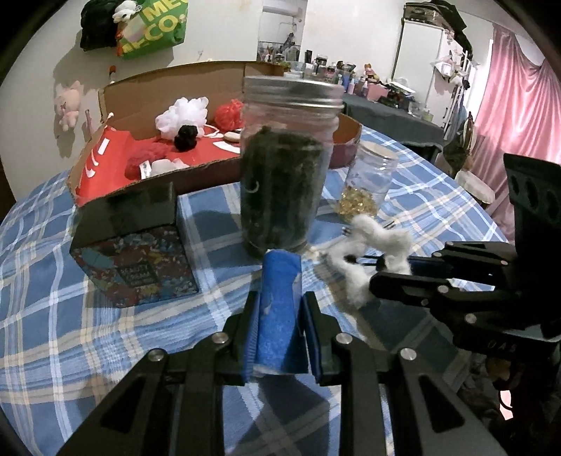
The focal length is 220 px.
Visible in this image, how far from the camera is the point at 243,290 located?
145 millimetres

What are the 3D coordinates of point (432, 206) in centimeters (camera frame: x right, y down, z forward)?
(22.6, -5.6, 26.1)

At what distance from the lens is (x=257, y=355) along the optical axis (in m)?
0.09

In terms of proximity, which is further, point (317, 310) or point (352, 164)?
point (352, 164)

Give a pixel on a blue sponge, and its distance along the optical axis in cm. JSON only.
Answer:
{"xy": [278, 309], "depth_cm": 10.9}

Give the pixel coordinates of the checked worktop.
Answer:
(87,326)

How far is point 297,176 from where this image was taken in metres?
0.12

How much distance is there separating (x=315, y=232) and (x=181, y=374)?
15.7 centimetres

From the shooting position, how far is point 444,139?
152.8cm

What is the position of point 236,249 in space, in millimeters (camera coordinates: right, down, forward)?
(-36, 5, 172)

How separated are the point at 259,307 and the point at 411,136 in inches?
55.03

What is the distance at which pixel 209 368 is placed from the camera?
6.2cm

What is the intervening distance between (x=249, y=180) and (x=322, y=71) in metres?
1.29

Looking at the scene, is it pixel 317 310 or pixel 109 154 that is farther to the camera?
pixel 109 154

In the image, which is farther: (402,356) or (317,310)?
(317,310)

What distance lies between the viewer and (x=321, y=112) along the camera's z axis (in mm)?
90

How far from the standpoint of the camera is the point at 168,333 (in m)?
0.12

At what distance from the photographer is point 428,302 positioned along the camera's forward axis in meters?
0.10

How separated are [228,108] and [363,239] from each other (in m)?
0.34
